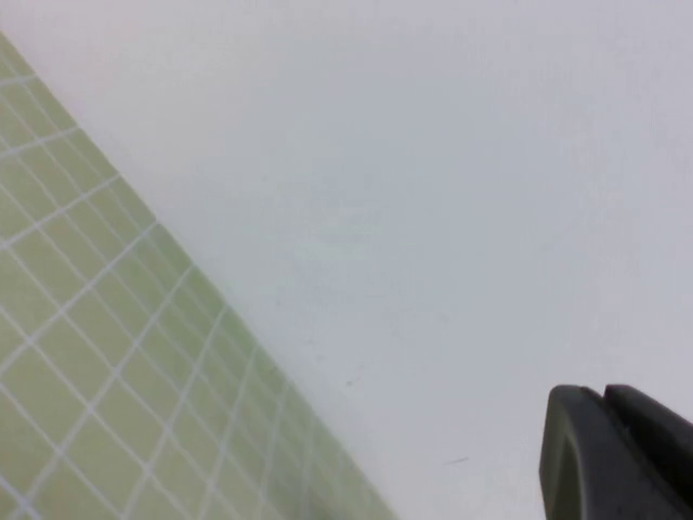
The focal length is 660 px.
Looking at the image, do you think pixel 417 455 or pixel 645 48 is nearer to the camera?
pixel 645 48

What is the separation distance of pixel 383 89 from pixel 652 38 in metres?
0.145

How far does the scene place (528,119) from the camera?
14.94 inches

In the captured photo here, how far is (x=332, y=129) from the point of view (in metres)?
0.395

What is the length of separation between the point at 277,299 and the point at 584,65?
9.35 inches

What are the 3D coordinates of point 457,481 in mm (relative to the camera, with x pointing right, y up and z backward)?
(87, -157, -501)

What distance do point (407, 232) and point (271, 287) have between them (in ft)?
0.332

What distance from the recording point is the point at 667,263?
1.349 ft

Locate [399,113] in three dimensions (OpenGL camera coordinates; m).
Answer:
(0.033, 0.095, -0.385)

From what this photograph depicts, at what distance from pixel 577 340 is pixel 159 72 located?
31.5 cm

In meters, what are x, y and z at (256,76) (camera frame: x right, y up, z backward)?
(-0.051, 0.116, -0.386)

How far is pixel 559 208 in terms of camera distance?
1.314 feet

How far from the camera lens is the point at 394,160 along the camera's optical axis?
39.8cm

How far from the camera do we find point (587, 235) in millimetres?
406

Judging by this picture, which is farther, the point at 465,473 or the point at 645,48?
the point at 465,473

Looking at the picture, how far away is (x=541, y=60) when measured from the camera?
14.35 inches

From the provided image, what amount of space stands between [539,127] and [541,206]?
0.160 feet

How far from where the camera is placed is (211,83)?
39.1 cm

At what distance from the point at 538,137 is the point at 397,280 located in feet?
0.409

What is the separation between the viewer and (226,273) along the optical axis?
446 mm
